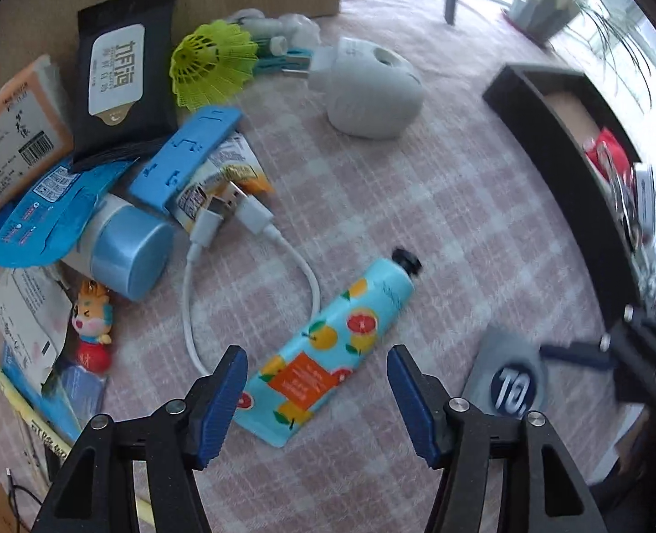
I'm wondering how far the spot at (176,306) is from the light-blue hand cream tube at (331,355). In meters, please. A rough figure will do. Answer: 0.09 m
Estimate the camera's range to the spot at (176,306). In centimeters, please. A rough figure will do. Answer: 14 cm
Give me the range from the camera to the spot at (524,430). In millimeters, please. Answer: 58 mm
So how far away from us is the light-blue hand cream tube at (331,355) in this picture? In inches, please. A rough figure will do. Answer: 5 in
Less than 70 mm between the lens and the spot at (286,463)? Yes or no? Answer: no
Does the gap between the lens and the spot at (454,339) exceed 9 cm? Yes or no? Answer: yes
